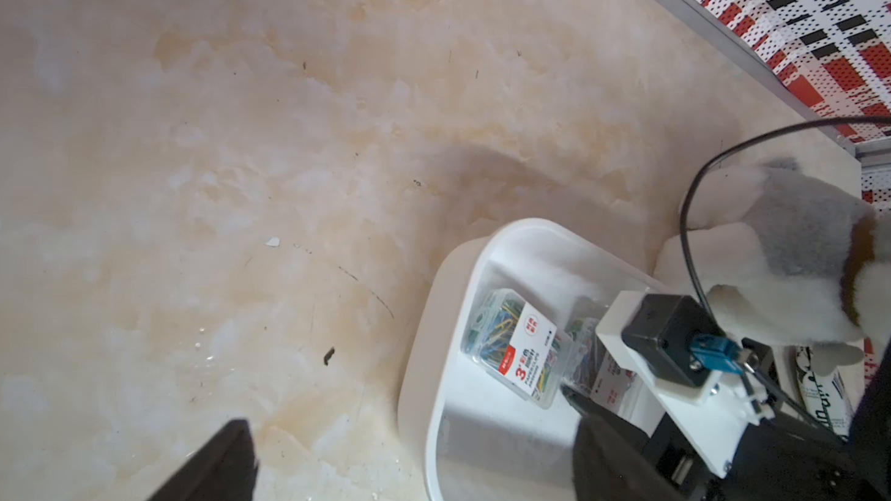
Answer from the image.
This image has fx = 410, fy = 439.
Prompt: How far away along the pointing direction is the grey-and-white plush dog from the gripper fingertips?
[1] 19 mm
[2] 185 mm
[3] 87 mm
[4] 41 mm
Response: [2]

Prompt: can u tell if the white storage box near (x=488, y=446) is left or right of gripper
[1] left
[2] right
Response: [2]

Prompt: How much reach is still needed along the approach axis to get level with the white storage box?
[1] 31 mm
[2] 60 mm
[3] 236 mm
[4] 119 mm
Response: [4]

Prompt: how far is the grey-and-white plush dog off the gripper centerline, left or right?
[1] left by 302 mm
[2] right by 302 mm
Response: [2]

